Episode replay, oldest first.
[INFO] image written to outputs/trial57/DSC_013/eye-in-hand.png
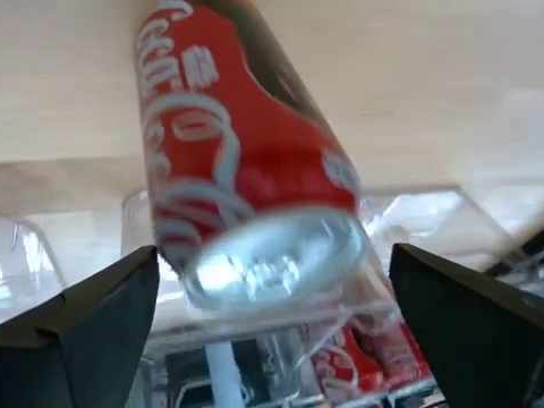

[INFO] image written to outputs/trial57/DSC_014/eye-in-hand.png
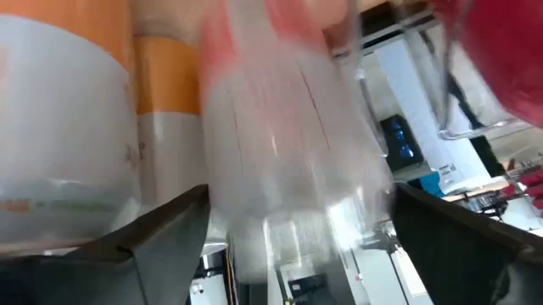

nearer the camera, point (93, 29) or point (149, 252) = point (149, 252)
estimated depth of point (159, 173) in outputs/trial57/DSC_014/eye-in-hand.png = 128 mm
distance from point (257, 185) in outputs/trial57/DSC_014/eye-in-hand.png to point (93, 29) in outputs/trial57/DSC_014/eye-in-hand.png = 86 mm
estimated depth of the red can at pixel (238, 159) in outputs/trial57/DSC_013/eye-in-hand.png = 98 mm
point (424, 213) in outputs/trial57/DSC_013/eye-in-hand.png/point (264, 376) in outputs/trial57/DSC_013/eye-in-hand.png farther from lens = point (264, 376) in outputs/trial57/DSC_013/eye-in-hand.png
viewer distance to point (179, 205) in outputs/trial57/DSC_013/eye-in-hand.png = 99 mm
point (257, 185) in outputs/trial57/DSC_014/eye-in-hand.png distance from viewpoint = 84 mm
